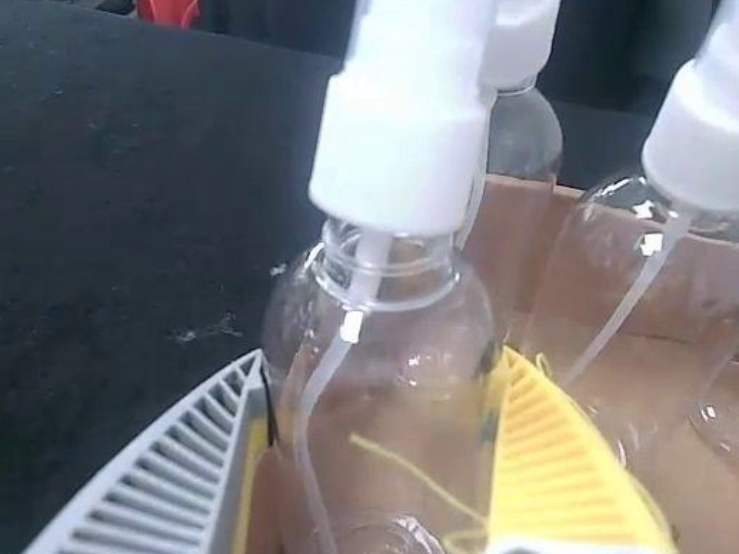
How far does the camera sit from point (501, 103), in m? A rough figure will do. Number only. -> 0.14
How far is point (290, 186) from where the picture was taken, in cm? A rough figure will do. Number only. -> 29
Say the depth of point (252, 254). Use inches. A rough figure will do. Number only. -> 10
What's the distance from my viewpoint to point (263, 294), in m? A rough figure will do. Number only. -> 0.24
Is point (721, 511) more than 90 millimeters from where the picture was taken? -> Yep
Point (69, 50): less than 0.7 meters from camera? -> Yep
